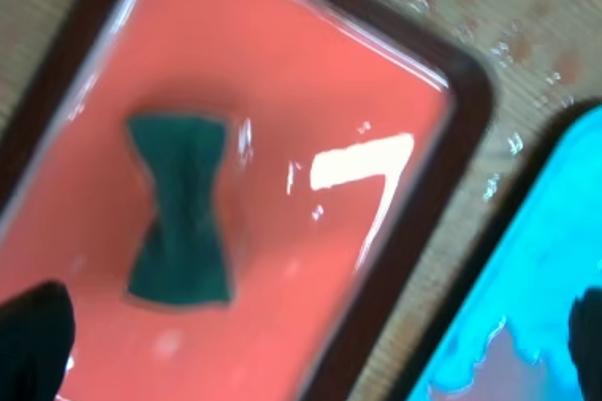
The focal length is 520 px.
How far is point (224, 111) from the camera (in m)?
0.260
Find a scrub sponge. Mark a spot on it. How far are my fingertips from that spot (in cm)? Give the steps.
Where the fingertips would meet: at (319, 310), depth: about 9.5 cm
Scrub sponge: at (179, 270), depth: about 23.1 cm
Forward = object depth - fingertip depth = 23.1 - 9.5 = 13.6 cm
Right of the fingertips: about -6.4 cm
Down from the fingertips: about 3.0 cm
Distance = sqrt(forward^2 + right^2 + down^2) = sqrt(13.6^2 + (-6.4)^2 + 3.0^2) = 15.3 cm
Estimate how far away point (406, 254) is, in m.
0.259
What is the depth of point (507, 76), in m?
0.289
